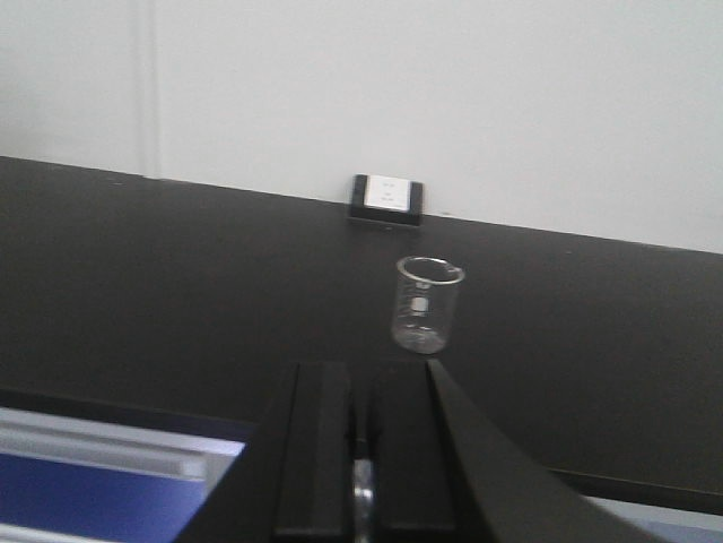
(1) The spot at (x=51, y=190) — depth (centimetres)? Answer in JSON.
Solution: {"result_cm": 105.5}
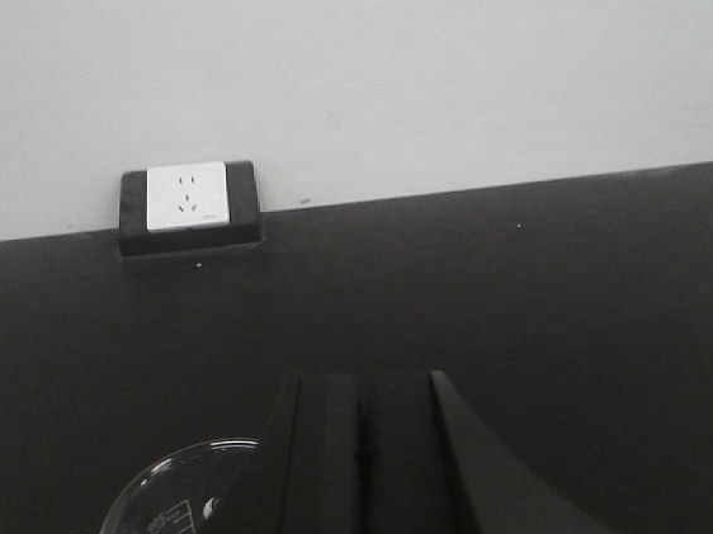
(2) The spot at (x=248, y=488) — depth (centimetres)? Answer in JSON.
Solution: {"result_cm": 8.3}
